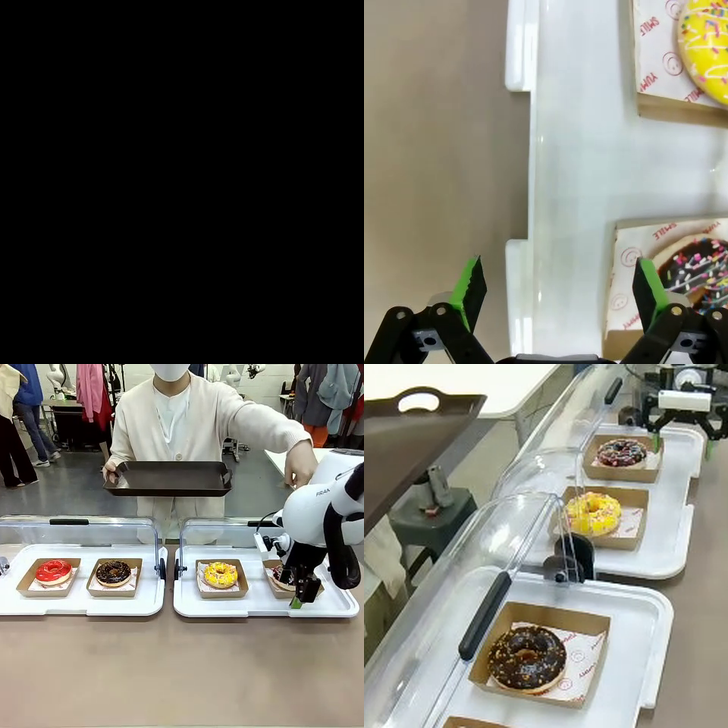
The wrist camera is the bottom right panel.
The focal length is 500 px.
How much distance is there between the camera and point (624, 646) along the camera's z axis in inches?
23.84

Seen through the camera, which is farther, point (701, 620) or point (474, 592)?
point (701, 620)

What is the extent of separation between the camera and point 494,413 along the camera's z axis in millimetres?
1259

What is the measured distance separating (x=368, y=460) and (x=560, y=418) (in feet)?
0.903

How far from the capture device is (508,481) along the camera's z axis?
609 mm

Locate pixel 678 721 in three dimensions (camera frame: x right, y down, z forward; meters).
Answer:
(0.147, 0.195, 0.523)

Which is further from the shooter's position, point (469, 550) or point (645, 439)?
point (645, 439)

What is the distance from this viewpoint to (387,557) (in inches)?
32.88

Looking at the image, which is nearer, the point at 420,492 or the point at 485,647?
the point at 485,647

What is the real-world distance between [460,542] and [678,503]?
434 millimetres

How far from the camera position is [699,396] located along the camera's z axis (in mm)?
682

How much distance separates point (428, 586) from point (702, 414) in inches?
19.10

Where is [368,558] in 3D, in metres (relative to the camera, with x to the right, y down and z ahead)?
(-0.290, 0.017, 0.790)

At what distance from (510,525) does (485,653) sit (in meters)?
0.169

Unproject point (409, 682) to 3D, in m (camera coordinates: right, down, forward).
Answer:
(-0.116, 0.112, 0.399)

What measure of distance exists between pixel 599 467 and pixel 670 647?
15.82 inches

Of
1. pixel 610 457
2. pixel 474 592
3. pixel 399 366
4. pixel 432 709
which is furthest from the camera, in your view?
pixel 399 366

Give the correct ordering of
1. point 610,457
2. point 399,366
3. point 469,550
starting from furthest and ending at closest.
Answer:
1. point 399,366
2. point 610,457
3. point 469,550

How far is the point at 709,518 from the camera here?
2.615 ft

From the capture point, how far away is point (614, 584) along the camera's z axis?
2.299 feet

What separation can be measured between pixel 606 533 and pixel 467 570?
0.340 metres

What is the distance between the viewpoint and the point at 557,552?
2.197 feet

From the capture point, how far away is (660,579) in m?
0.700
